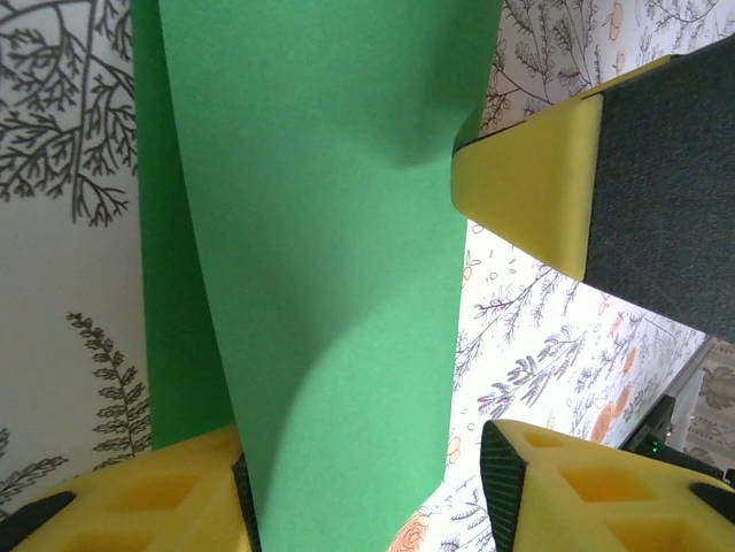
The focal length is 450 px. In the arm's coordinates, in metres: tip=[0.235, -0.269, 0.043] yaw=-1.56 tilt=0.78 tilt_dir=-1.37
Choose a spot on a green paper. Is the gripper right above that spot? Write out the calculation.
Green paper: pixel (323, 109)
Going straight down, the gripper lands at: (311, 395)
Offset right in the picture ≈ 0.009 m
Offset up in the picture ≈ 0.067 m
Picture right, in the arm's axes = (cos(yaw), sin(yaw)) = (cos(-1.56), sin(-1.56)) = (0.011, -1.000)
Picture up, in the arm's axes = (-sin(yaw), cos(yaw)) = (1.000, 0.011)
Move = offset right · picture right + offset up · picture up = 0.009 · (0.011, -1.000) + 0.067 · (1.000, 0.011) = (0.067, -0.008) m
Goal = tip + move = (0.235, -0.269) + (0.067, -0.008) = (0.302, -0.277) m
Distance to move = √(0.067² + (-0.008)²) = 0.067 m
Lined up (within 0.02 m)? 0.067 ≥ 0.02, so no
